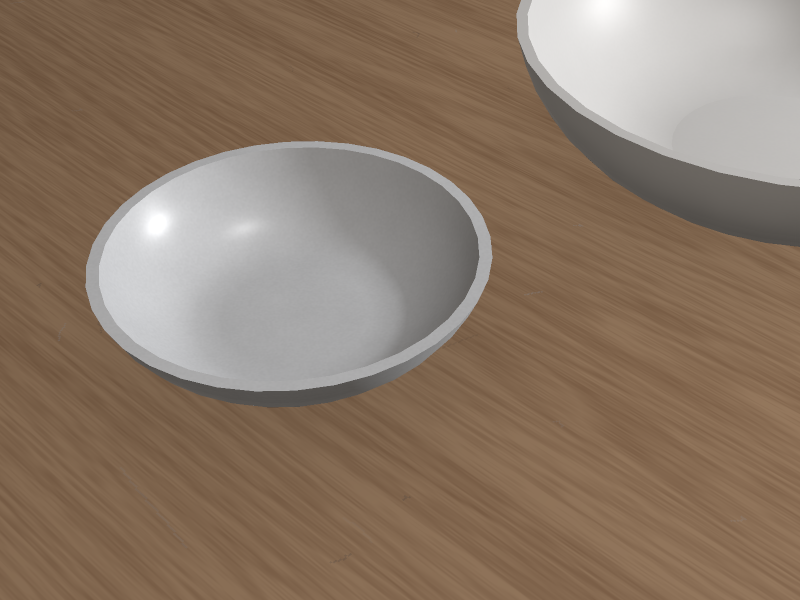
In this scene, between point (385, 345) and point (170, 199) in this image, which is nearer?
point (385, 345)

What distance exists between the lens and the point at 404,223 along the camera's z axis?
1.051ft

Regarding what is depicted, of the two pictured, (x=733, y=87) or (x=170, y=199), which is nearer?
(x=170, y=199)

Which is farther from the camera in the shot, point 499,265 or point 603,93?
point 603,93

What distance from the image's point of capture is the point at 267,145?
1.079 ft

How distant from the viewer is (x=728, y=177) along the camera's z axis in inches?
11.06

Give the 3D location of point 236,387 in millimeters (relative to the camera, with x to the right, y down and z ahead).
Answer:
(-34, 18, 259)

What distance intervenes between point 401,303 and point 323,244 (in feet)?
0.102

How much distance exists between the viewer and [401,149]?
14.52 inches

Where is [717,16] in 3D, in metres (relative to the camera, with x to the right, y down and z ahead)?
(0.099, -0.088, 0.393)

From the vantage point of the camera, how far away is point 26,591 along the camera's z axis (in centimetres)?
24.9

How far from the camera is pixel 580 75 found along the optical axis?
1.197ft

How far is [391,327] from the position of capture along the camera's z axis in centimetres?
30.2

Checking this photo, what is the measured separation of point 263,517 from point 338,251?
0.085 meters

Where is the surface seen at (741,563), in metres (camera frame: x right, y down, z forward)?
(0.068, 0.052, 0.251)

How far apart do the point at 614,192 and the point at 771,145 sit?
4.9 cm

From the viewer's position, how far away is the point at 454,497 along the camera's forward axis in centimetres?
26.6

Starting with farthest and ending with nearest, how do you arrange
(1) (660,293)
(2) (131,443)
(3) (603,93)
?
1. (3) (603,93)
2. (1) (660,293)
3. (2) (131,443)

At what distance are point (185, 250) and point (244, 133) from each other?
71 mm

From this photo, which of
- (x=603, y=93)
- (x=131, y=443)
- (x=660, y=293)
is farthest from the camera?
(x=603, y=93)

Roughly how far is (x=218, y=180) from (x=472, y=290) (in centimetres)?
8.2

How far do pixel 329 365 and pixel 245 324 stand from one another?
2.6 cm

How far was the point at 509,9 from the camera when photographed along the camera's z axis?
1.426 feet
